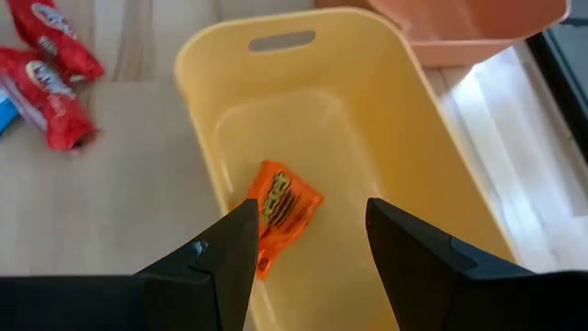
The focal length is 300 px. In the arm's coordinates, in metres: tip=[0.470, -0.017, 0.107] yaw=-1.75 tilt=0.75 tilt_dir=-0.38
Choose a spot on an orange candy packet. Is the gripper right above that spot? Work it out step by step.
Orange candy packet: pixel (280, 216)
Where the gripper would land: (285, 242)
Offset right in the image ≈ -0.002 m
Offset up in the image ≈ 0.018 m
Image right, in the arm's axes = (cos(yaw), sin(yaw)) = (cos(-1.75), sin(-1.75)) = (-0.178, -0.984)
Image up, in the arm's axes = (-sin(yaw), cos(yaw)) = (0.984, -0.178)
Move = offset right × image right + offset up × image up = -0.002 × (-0.178, -0.984) + 0.018 × (0.984, -0.178) = (0.018, -0.001) m
Goal = tip + move = (0.470, -0.017) + (0.018, -0.001) = (0.488, -0.018) m
Distance to move = √(0.018² + (-0.001)²) = 0.018 m
Lined up (within 0.02 m)? 0.018 < 0.02, so yes
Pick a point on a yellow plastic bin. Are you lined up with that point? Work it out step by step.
Yellow plastic bin: pixel (230, 55)
Where the gripper would land: (285, 242)
Offset right in the image ≈ -0.042 m
Offset up in the image ≈ 0.106 m
Image right, in the arm's axes = (cos(yaw), sin(yaw)) = (cos(-1.75), sin(-1.75)) = (-0.178, -0.984)
Image up, in the arm's axes = (-sin(yaw), cos(yaw)) = (0.984, -0.178)
Move = offset right × image right + offset up × image up = -0.042 × (-0.178, -0.984) + 0.106 × (0.984, -0.178) = (0.112, 0.022) m
Goal = tip + move = (0.470, -0.017) + (0.112, 0.022) = (0.582, 0.005) m
Distance to move = √(0.112² + 0.022²) = 0.114 m
Lined up (within 0.02 m)? 0.114 ≥ 0.02, so no
